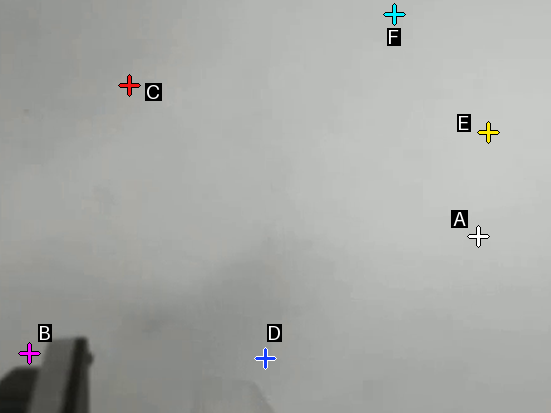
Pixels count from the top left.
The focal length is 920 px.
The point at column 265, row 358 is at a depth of 27 centimeters.
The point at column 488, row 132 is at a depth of 28 centimeters.
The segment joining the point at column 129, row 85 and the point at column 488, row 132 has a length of 10 centimeters.
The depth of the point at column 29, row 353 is 25 centimeters.
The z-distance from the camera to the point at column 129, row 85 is 26 centimeters.
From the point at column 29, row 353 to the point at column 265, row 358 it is 7 centimeters.
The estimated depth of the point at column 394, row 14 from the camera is 28 centimeters.
